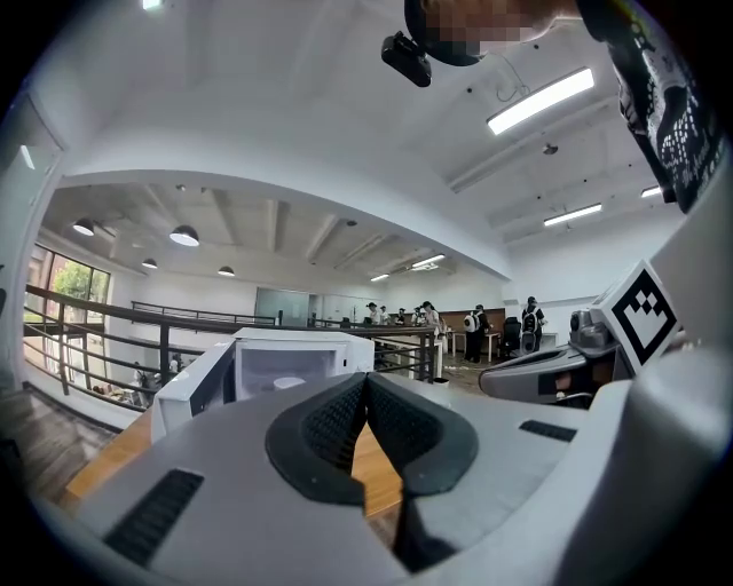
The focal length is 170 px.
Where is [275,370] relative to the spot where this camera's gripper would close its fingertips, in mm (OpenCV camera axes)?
(-355, 254, 483)

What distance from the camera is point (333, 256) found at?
17.601 feet

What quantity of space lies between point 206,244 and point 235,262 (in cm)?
105.8

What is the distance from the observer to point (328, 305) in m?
4.972

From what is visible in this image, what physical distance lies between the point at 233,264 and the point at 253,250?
74.8cm

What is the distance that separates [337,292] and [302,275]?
1.212 metres

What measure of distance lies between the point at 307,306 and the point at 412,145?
4810mm

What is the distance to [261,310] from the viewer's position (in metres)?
4.635

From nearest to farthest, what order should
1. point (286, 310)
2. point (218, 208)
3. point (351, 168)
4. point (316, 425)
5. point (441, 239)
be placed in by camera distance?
point (316, 425) < point (351, 168) < point (441, 239) < point (218, 208) < point (286, 310)

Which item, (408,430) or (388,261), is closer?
(408,430)

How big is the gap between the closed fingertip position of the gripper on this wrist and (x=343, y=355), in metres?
0.452

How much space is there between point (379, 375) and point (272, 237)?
5.135m

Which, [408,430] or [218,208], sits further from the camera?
[218,208]

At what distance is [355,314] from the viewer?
5135mm

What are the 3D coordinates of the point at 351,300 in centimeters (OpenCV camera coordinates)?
(-42.0, 27.6, 517.1)

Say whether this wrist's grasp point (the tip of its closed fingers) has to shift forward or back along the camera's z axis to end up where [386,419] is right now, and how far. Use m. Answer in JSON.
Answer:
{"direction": "back", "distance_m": 0.028}

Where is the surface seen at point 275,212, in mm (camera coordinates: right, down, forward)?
(-2008, -1779, 3429)

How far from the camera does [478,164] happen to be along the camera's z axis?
207.8 cm

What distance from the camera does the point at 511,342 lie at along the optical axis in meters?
3.367

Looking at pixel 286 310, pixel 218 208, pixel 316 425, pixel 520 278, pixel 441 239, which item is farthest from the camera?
pixel 286 310

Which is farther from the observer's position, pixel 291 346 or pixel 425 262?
pixel 425 262

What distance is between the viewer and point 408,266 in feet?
16.451

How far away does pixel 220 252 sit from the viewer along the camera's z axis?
4073 mm

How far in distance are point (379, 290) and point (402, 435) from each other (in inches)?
205.58

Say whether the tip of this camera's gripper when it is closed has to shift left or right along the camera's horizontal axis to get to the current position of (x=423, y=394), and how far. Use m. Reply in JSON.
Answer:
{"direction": "right", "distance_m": 0.021}

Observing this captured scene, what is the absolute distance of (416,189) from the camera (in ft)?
6.953

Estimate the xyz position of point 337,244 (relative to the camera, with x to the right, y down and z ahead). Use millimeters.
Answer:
(-776, -1323, 4717)
